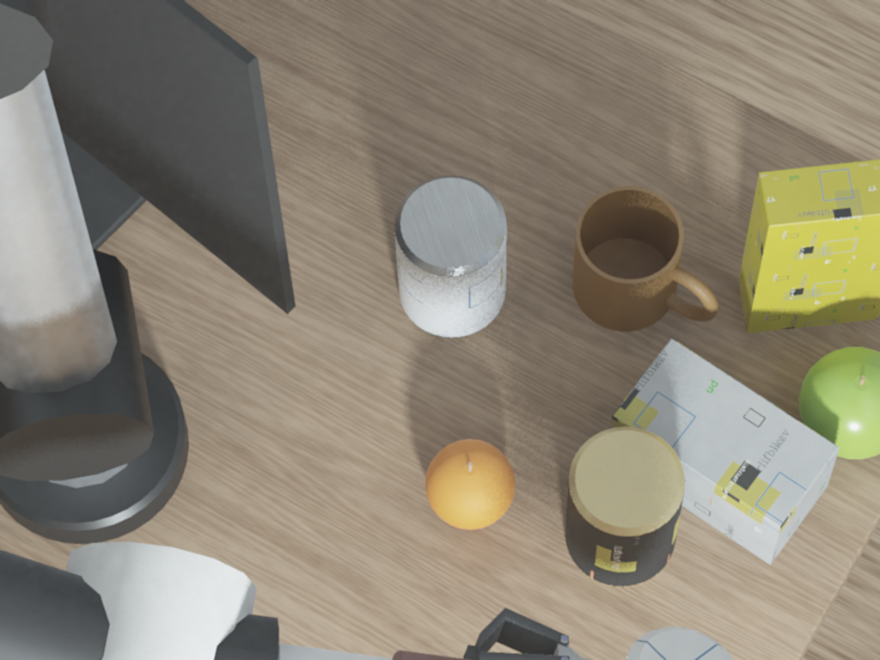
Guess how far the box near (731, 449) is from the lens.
1.88m.
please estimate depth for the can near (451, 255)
1.90m.
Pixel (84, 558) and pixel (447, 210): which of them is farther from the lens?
Pixel (447, 210).
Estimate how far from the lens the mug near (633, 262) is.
2.01m.
